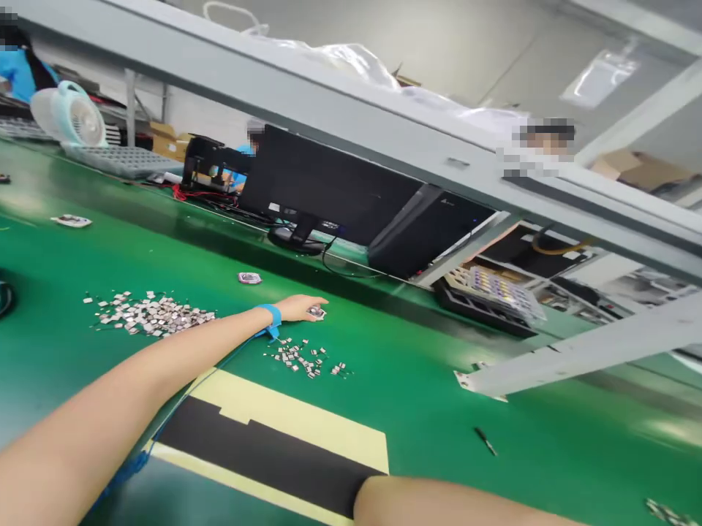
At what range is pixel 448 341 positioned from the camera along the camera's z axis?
0.611 m

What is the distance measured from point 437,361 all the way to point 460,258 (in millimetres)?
430

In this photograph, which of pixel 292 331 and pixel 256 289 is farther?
pixel 256 289

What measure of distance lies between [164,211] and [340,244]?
0.645 meters

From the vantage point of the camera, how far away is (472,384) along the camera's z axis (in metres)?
0.512

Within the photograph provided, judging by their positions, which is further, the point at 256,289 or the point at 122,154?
the point at 122,154

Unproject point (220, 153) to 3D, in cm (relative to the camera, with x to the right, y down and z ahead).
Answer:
(-38.5, -43.8, 60.9)

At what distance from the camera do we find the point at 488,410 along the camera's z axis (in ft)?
1.611

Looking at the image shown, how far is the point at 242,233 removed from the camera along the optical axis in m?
0.714

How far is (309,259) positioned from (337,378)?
39.5 centimetres

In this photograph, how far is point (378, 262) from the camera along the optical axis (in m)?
0.795

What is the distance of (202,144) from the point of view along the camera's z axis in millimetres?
581

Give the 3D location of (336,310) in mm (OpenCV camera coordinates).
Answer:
(-35, 137, 499)

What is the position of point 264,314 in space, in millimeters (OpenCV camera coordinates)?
(-130, 103, 317)

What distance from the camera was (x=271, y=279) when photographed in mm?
495

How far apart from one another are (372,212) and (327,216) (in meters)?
0.132

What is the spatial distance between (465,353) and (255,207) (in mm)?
747

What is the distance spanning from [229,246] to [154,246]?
341 millimetres

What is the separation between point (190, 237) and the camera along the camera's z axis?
722 mm

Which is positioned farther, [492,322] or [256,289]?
[492,322]

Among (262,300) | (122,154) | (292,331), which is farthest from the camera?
(122,154)

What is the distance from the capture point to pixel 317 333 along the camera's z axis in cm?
41.1

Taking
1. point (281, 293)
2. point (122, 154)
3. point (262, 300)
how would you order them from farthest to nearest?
point (122, 154) → point (281, 293) → point (262, 300)
